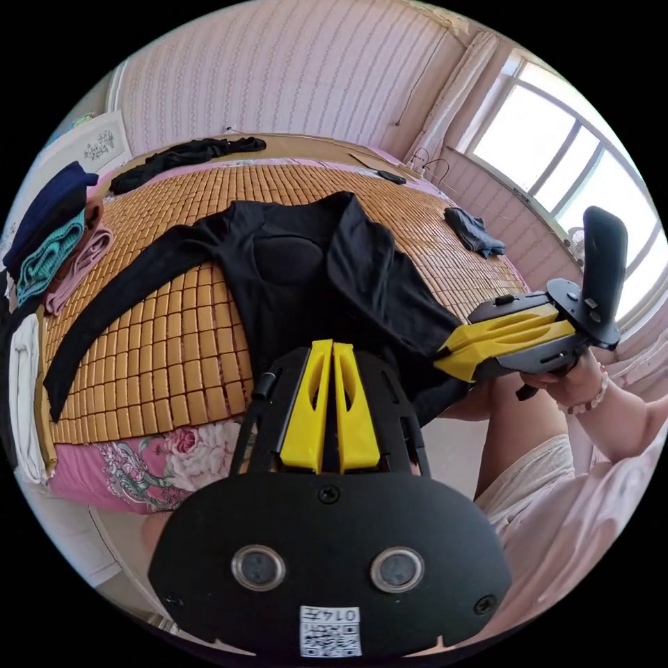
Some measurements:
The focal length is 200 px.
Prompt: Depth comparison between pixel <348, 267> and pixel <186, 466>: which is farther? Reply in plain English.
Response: Comparing pixel <348, 267> with pixel <186, 466>, the object at greater depth is pixel <348, 267>.

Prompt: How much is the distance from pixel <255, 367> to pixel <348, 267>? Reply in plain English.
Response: The estimated distance from pixel <348, 267> to pixel <255, 367> is 23.0 cm.

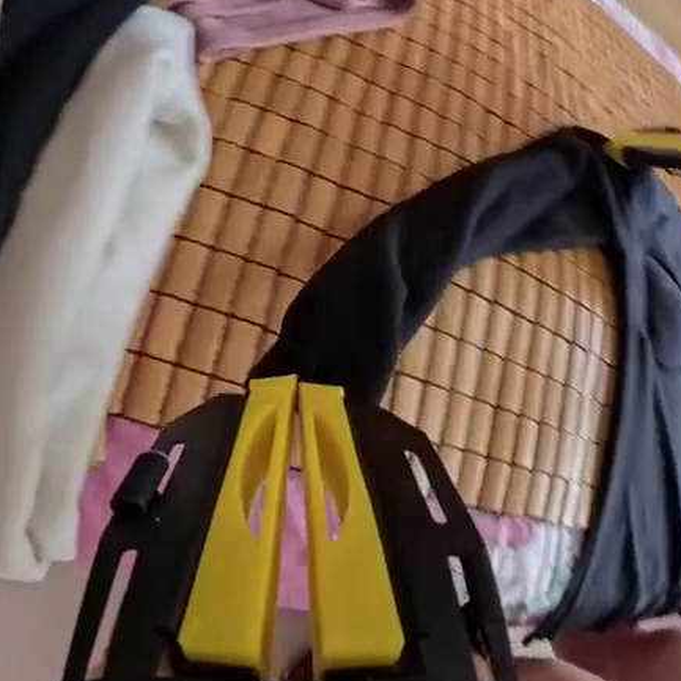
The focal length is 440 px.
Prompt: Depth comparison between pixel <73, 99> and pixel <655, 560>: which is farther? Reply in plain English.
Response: Comparing pixel <73, 99> with pixel <655, 560>, the object at greater depth is pixel <655, 560>.

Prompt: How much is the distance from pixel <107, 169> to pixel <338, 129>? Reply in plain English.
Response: The estimated distance from pixel <338, 129> to pixel <107, 169> is 24.7 cm.

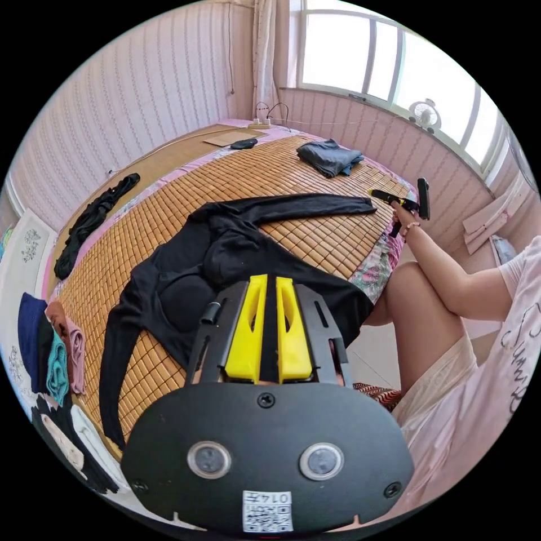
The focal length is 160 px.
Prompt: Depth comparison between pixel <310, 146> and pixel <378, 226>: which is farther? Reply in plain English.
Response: Comparing pixel <310, 146> with pixel <378, 226>, the object at greater depth is pixel <310, 146>.

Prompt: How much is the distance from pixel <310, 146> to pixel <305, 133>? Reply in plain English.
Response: The estimated distance from pixel <305, 133> to pixel <310, 146> is 51.3 cm.

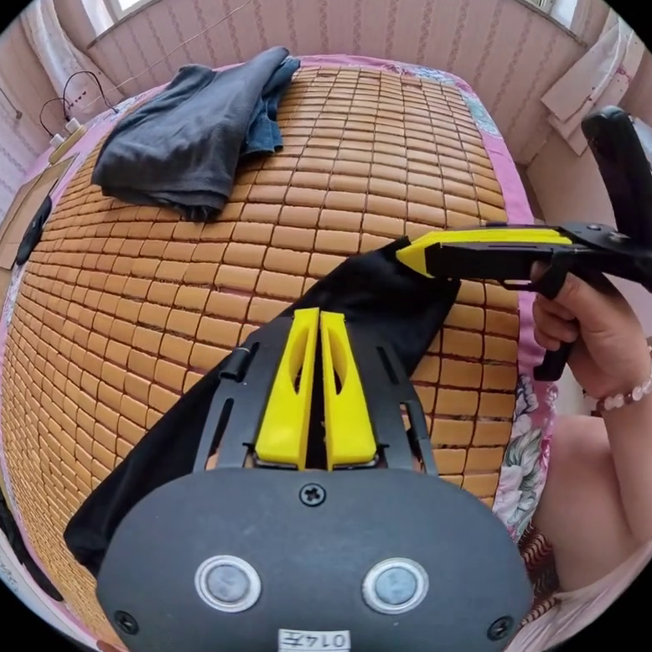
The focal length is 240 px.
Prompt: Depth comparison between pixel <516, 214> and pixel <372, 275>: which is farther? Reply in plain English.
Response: Comparing pixel <516, 214> with pixel <372, 275>, the object at greater depth is pixel <516, 214>.

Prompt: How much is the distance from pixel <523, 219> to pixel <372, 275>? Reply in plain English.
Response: The estimated distance from pixel <372, 275> to pixel <523, 219> is 24.6 cm.

